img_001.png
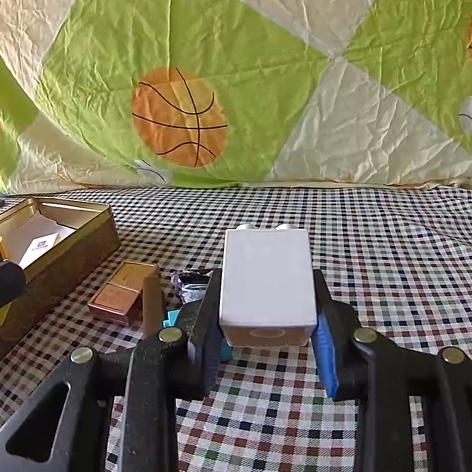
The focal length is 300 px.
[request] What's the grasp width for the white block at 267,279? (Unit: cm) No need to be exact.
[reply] Around 3 cm across.
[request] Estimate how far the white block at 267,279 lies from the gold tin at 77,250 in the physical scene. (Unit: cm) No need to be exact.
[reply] It comes to 26 cm.
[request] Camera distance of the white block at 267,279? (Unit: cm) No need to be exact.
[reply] About 10 cm from the camera.
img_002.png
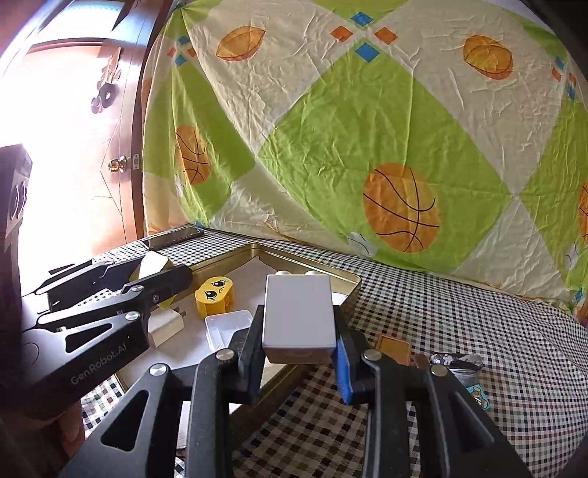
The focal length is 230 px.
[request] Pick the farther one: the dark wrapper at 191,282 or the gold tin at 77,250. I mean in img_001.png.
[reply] Looks like the gold tin.
